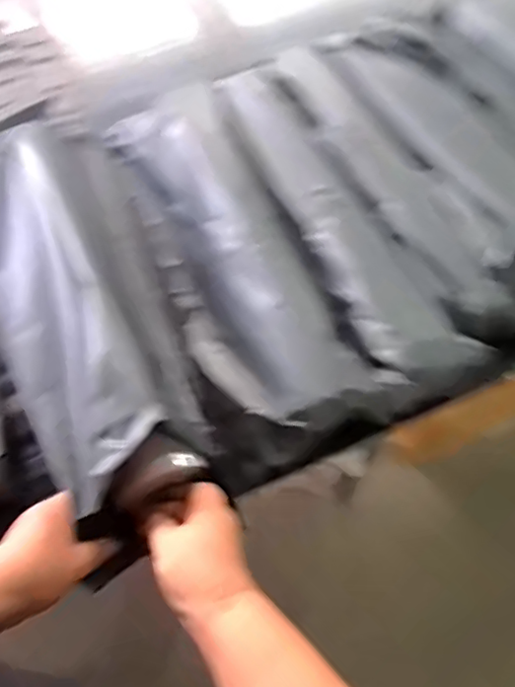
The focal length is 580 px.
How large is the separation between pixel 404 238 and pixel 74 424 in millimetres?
390

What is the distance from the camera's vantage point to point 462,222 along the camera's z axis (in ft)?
2.153

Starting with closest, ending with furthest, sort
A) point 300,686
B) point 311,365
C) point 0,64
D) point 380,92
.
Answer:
1. point 300,686
2. point 311,365
3. point 380,92
4. point 0,64

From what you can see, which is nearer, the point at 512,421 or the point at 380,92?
the point at 380,92

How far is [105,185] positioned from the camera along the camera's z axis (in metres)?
0.783

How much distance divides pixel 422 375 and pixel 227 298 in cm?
20.6

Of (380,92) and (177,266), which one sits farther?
(380,92)

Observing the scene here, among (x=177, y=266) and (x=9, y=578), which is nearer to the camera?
(x=9, y=578)

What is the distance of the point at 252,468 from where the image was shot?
1.864 feet

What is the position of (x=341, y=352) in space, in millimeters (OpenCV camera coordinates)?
(81, 8, 586)

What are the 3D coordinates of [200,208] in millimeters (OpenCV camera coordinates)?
(-68, -162, 685)

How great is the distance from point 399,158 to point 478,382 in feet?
0.920

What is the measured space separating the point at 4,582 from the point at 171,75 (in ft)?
2.398

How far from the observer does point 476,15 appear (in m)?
0.889

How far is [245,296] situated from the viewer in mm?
610

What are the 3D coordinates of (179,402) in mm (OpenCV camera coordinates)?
(-74, 54, 541)

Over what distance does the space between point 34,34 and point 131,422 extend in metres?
0.771

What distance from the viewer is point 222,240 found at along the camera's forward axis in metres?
0.641

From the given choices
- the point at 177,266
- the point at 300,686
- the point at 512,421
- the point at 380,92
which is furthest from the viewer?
the point at 512,421

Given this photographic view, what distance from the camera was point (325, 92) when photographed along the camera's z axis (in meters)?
0.757

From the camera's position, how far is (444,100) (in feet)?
2.451

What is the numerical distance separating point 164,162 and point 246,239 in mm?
189

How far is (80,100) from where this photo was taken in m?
0.814
